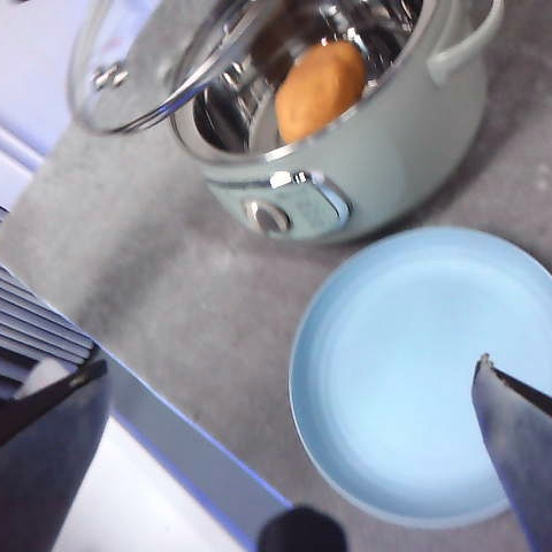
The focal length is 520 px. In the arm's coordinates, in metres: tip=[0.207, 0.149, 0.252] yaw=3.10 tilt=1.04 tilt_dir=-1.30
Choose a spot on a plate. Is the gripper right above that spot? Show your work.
Plate: at (442, 368)
Going straight down, the gripper lands at: (469, 517)
Error right in the image ≈ -0.003 m
Error up in the image ≈ 0.095 m
Image right, in the arm's axes = (cos(yaw), sin(yaw)) = (cos(3.10), sin(3.10)) = (-0.999, 0.042)
Image up, in the arm's axes = (-sin(yaw), cos(yaw)) = (-0.042, -0.999)
Move = error right * image right + error up * image up = -0.003 * (-0.999, 0.042) + 0.095 * (-0.042, -0.999) = (-0.001, -0.095) m
New position = tip + move = (0.207, 0.149) + (-0.001, -0.095) = (0.206, 0.054) m
Distance to move = sqrt((-0.001)^2 + (-0.095)^2) = 0.095 m
Lined up (within 0.02 m)? 0.095 >= 0.02, so no
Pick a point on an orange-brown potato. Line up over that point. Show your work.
Orange-brown potato: at (320, 91)
Going straight down, the gripper lands at: (469, 517)
Error right in the image ≈ -0.043 m
Error up in the image ≈ 0.292 m
Image right, in the arm's axes = (cos(yaw), sin(yaw)) = (cos(3.10), sin(3.10)) = (-0.999, 0.042)
Image up, in the arm's axes = (-sin(yaw), cos(yaw)) = (-0.042, -0.999)
Move = error right * image right + error up * image up = -0.043 * (-0.999, 0.042) + 0.292 * (-0.042, -0.999) = (0.031, -0.294) m
New position = tip + move = (0.207, 0.149) + (0.031, -0.294) = (0.238, -0.145) m
Distance to move = sqrt(0.031^2 + (-0.294)^2) = 0.296 m
Lined up before the move (within 0.02 m)? 0.296 >= 0.02, so no
